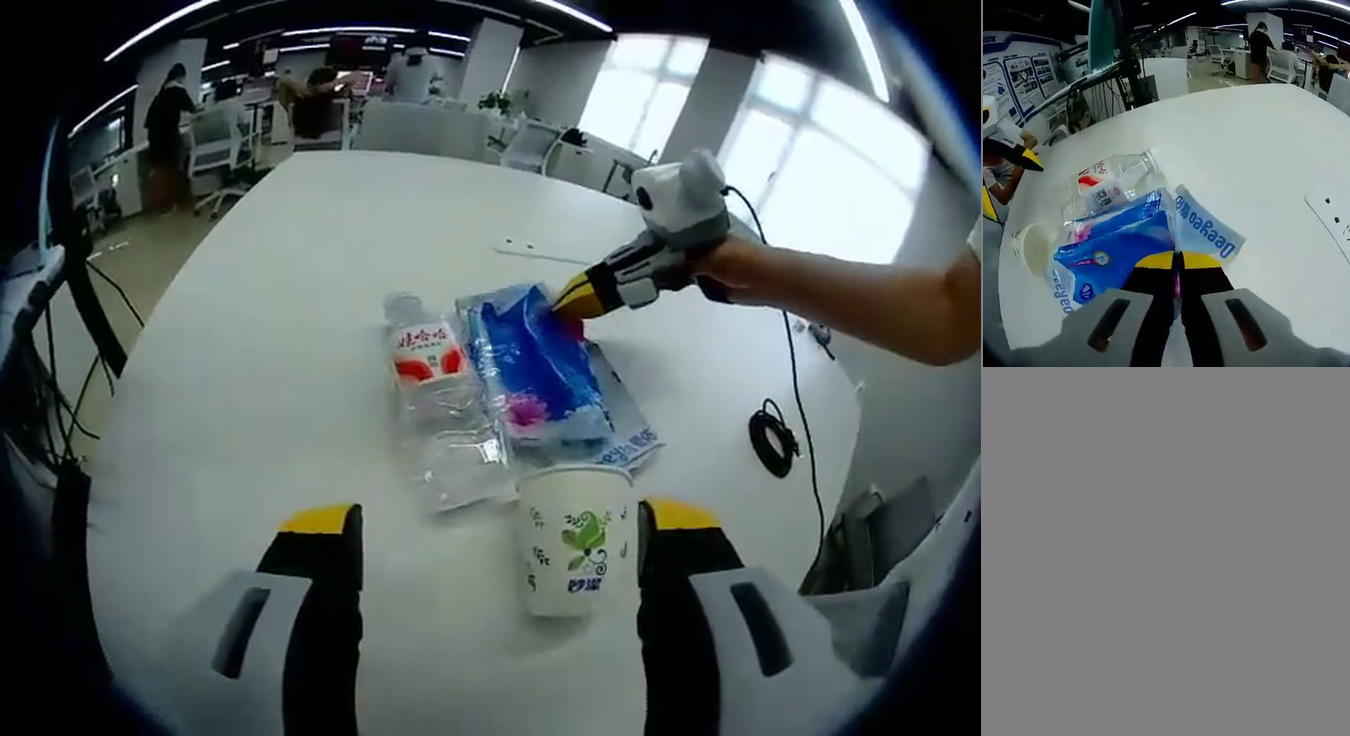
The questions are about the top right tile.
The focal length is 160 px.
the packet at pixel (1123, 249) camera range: 13.9 cm.
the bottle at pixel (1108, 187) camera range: 18.2 cm.
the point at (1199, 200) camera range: 19.7 cm.
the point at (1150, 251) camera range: 13.3 cm.
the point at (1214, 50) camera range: 310.6 cm.
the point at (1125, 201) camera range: 19.6 cm.
